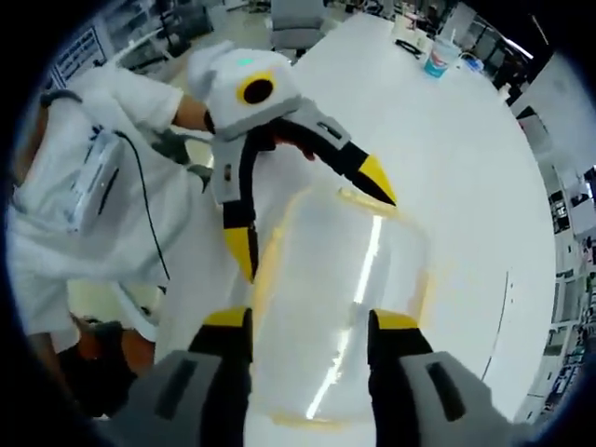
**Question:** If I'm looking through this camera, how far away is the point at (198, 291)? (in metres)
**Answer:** approximately 0.197 m

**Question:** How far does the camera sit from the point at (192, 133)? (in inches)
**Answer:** approximately 18.0 in

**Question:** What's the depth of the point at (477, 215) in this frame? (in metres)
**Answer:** approximately 0.263 m

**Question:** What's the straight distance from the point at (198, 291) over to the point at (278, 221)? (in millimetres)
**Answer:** approximately 131 mm

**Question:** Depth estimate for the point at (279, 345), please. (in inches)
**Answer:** approximately 7.4 in

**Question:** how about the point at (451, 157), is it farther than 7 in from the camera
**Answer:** yes

